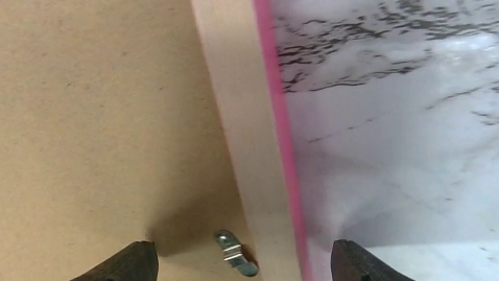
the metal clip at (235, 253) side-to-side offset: left 0.003 metres
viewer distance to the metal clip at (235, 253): 0.149 metres
